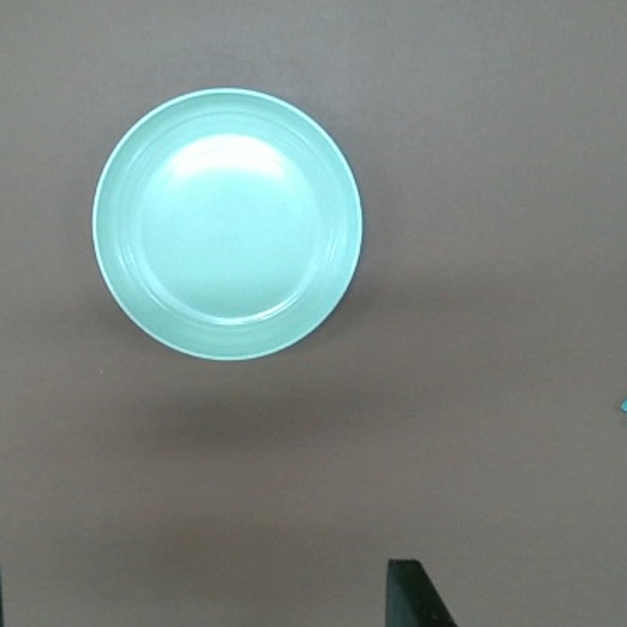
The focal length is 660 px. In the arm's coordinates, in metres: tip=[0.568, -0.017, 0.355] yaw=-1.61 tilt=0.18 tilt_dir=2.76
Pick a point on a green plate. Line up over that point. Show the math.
Green plate: pixel (228, 223)
Going straight down, the gripper lands at: (251, 290)
Error right in the image: about -0.017 m
Error up in the image: about 0.051 m
Image right, in the arm's axes = (cos(yaw), sin(yaw)) = (cos(-1.61), sin(-1.61)) = (-0.039, -0.999)
Image up, in the arm's axes = (-sin(yaw), cos(yaw)) = (0.999, -0.039)
Move = error right * image right + error up * image up = -0.017 * (-0.039, -0.999) + 0.051 * (0.999, -0.039) = (0.052, 0.015) m
Goal = tip + move = (0.568, -0.017) + (0.052, 0.015) = (0.620, -0.002) m
Length of the move = sqrt(0.052^2 + 0.015^2) = 0.054 m
Lined up to begin with (within 0.02 m)? 0.054 >= 0.02, so no
